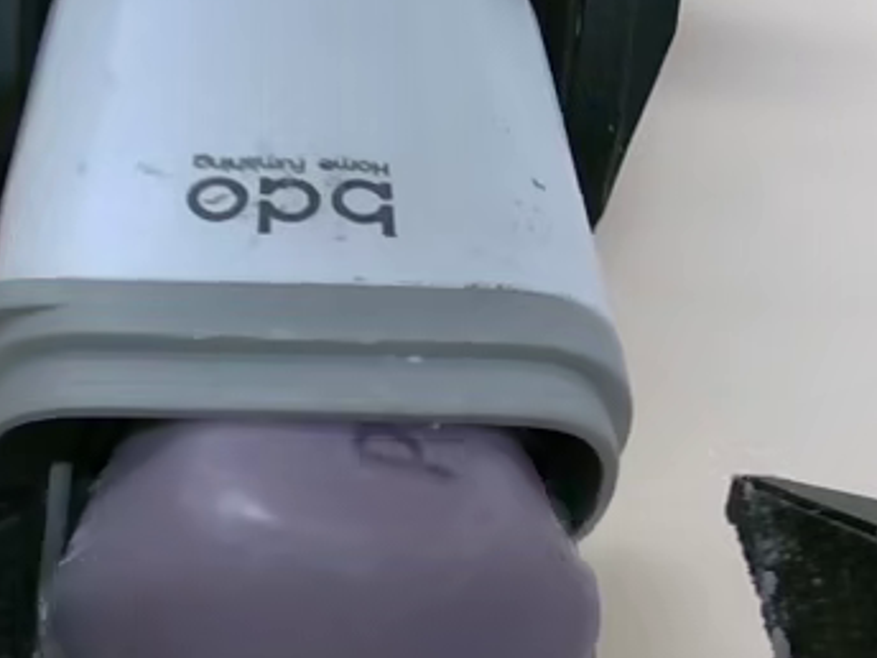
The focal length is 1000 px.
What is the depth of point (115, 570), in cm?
8.4
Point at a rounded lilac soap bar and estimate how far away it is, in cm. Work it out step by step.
Position in the image: (317, 618)
Edges: (49, 600), (597, 600)
Span in pixels = 597 - 49 = 548 px
Actual span ≈ 4.7 cm
Distance from the camera = focal length · actual span / span in pixels = 1000 · 4.7 / 548 = 8.6 cm
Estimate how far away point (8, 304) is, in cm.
8.9
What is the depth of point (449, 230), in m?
0.097
